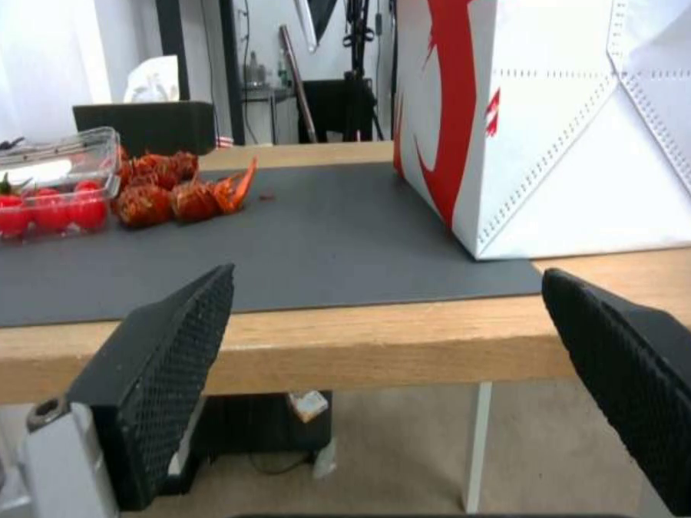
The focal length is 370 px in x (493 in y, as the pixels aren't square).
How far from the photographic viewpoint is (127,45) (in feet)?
2.821

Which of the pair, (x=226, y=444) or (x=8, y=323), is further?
(x=226, y=444)

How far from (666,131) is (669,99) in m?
0.017

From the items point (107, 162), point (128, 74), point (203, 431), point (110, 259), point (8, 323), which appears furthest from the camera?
point (203, 431)

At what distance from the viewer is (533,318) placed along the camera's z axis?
205 mm

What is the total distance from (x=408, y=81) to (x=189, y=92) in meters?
0.767

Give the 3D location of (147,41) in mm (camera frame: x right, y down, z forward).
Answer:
(-492, -407, 933)

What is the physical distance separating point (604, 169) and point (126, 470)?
302mm

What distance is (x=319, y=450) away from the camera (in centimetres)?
118.2

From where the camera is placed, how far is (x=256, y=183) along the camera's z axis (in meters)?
0.507

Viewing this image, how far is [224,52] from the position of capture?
4.210 feet

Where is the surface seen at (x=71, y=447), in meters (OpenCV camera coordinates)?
(-0.046, 0.024, 0.063)

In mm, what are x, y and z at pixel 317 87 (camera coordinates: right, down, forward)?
(-199, -924, 2683)

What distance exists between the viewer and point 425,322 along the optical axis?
0.680 ft

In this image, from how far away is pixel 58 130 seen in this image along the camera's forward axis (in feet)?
2.588

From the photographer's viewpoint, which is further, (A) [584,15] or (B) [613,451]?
(B) [613,451]

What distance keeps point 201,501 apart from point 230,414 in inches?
10.01

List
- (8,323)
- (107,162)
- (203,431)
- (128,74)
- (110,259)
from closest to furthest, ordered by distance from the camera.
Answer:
(8,323), (110,259), (107,162), (128,74), (203,431)

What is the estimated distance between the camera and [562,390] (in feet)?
4.576

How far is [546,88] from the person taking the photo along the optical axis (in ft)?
0.779

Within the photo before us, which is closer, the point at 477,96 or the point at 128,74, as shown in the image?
the point at 477,96

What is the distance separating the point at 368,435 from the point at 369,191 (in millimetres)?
978

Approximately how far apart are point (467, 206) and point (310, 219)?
0.158 m
